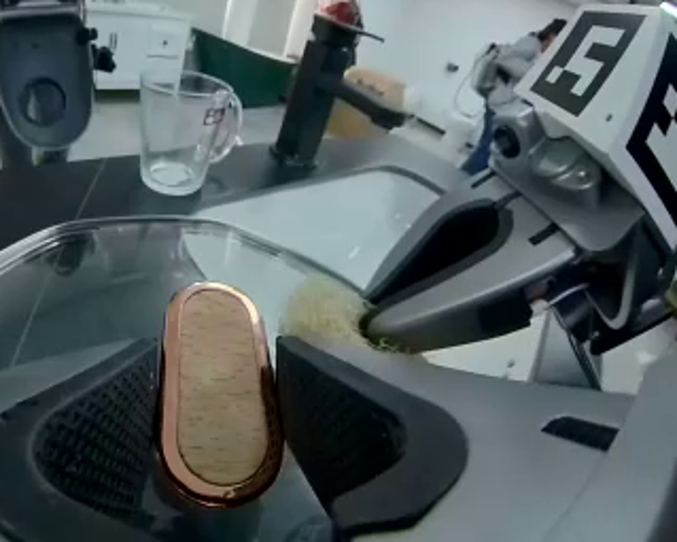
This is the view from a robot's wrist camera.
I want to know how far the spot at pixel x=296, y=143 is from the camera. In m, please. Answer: 0.38 m
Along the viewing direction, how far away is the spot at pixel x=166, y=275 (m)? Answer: 0.20 m
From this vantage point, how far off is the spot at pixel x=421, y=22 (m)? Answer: 4.49 m
